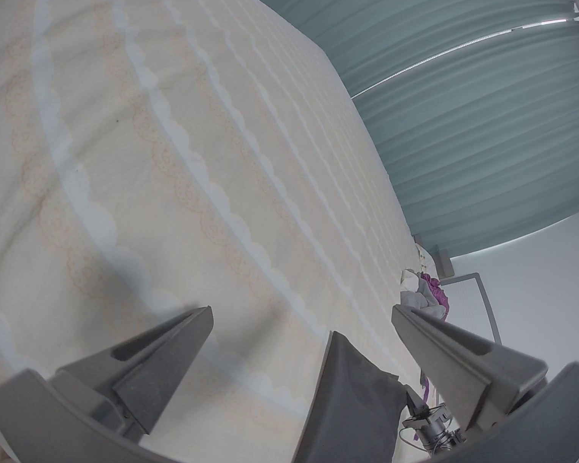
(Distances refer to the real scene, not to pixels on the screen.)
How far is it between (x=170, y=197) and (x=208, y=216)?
0.095 ft

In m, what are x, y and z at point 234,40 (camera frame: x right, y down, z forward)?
(-0.086, -0.274, 0.205)

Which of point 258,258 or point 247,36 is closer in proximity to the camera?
point 258,258

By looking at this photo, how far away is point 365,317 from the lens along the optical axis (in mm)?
291

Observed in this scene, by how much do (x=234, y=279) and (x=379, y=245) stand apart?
1.362 ft

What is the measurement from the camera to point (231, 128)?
0.171 meters

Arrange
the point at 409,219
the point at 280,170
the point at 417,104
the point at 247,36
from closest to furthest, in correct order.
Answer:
the point at 280,170 → the point at 247,36 → the point at 417,104 → the point at 409,219

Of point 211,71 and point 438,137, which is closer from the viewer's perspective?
point 211,71

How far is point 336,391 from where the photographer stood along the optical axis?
0.169m

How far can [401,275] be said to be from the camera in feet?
1.904

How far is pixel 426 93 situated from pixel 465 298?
1547 mm

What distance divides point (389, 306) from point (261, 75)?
0.514m

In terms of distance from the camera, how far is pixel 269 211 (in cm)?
18.5

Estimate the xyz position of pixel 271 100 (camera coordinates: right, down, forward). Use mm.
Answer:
(-27, -181, 239)

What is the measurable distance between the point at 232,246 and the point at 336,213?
20.1 centimetres

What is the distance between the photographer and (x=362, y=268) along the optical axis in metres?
0.327

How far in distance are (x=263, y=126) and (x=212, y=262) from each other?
0.165 metres

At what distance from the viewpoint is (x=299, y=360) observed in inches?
6.37

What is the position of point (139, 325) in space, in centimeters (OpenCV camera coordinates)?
(-7.7, 4.9, 8.3)

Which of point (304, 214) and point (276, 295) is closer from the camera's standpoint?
point (276, 295)

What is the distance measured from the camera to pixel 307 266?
208 mm

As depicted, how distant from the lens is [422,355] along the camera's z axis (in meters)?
0.064

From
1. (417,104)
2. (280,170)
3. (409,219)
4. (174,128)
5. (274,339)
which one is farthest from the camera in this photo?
(409,219)
